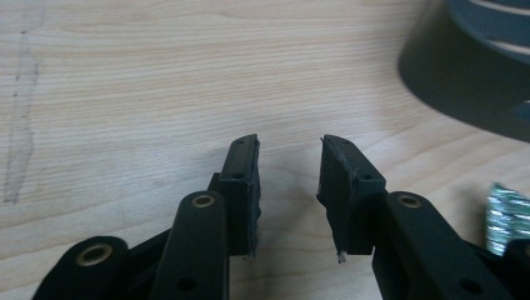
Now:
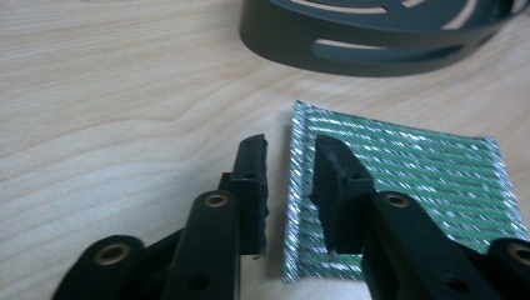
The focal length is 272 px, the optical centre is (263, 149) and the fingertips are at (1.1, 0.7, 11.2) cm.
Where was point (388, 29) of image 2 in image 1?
out of view
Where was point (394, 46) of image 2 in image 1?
out of view
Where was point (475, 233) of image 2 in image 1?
out of view
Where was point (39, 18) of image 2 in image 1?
[179, 31]
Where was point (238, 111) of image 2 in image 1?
[400, 178]
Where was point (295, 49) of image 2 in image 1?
[487, 106]
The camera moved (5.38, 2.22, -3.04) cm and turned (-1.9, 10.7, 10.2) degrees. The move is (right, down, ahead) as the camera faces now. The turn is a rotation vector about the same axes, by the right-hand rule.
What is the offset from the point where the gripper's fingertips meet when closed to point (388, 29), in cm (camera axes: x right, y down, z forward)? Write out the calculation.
Same point in image 1: out of view, so can't triangulate
Estimated depth: about 15.6 cm
Right of the camera = (x - centre x) * depth / focal length = (388 - 263) * 15.6 / 272 = 7.2 cm
Down from the camera = (y - centre y) * depth / focal length = (29 - 149) * 15.6 / 272 = -6.9 cm
Offset = (right, down, depth) - fingertips = (7.2, -6.9, 15.6) - (1.1, 0.7, 11.2) = (6.1, -7.6, 4.4) cm
Would the fingertips close on that exact spot? no
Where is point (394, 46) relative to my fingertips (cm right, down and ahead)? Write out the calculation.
Same point in image 1: out of view, so can't triangulate
Estimated depth: about 16.8 cm
Right of the camera = (x - centre x) * depth / focal length = (394 - 263) * 16.8 / 272 = 8.1 cm
Down from the camera = (y - centre y) * depth / focal length = (46 - 149) * 16.8 / 272 = -6.4 cm
Offset = (right, down, depth) - fingertips = (8.1, -6.4, 16.8) - (1.1, 0.7, 11.2) = (7.0, -7.1, 5.6) cm
Would the fingertips close on that exact spot? no
